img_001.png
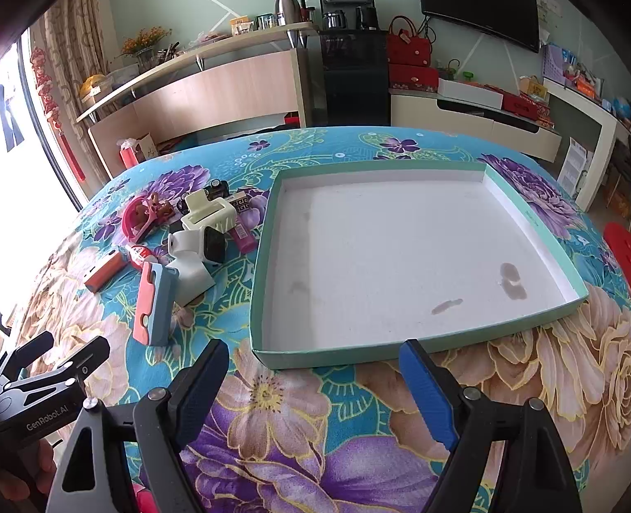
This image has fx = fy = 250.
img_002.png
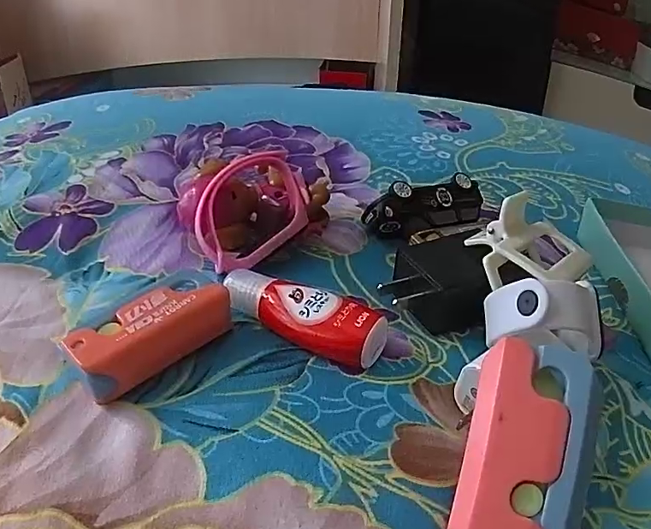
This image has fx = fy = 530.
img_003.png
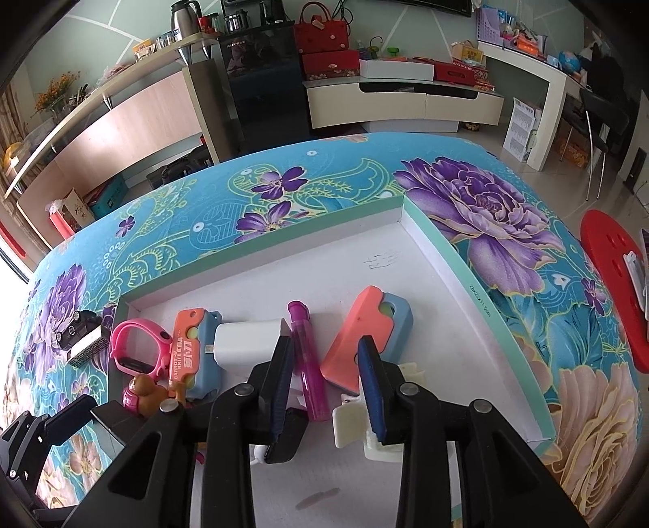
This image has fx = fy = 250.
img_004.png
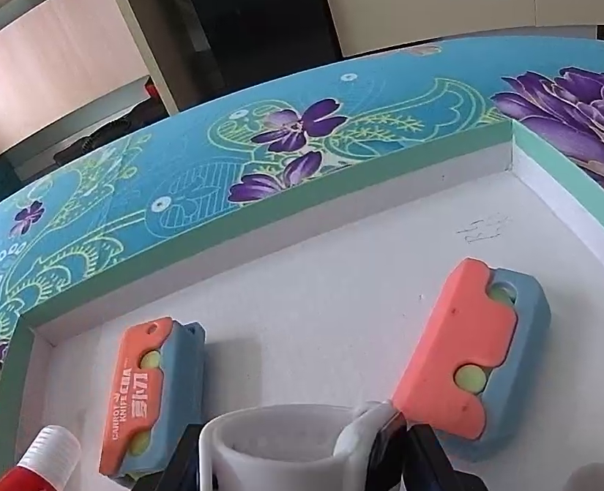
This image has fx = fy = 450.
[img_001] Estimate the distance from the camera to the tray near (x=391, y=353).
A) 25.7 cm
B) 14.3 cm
B)
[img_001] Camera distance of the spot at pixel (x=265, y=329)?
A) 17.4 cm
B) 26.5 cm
A)
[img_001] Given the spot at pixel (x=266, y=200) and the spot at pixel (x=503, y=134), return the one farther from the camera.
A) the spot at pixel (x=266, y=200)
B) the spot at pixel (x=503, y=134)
B)
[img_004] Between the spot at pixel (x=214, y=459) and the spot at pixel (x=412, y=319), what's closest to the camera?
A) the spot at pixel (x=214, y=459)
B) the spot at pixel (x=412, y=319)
A)
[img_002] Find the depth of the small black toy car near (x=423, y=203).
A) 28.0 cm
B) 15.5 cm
A)
